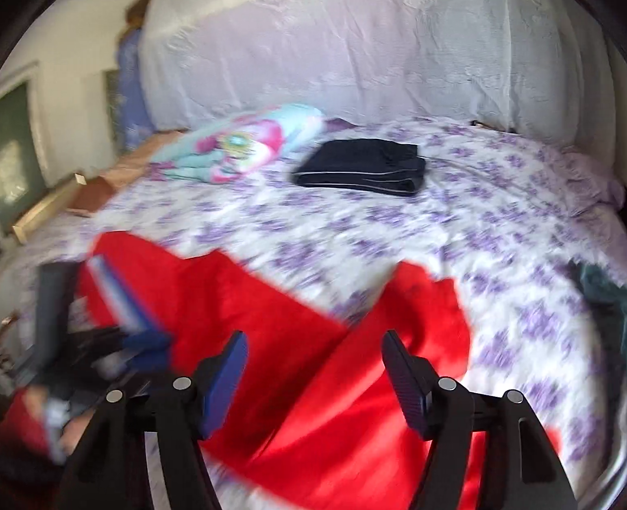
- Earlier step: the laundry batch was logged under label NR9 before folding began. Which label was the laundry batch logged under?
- The laundry batch was logged under label NR9.
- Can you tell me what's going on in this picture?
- Black gripper fingers are held over a bed with a purple floral sheet, where a bright red cloth is spread out near a folded black garment and a colourful folded fabric.
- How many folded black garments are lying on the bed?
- There is one folded black garment on the bed.
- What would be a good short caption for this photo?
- Grippers reaching over clothes on a bed
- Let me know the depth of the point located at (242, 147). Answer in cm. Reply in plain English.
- About 49.9 centimeters from the camera.
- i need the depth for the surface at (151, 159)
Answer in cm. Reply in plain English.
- About 63.4 centimeters.
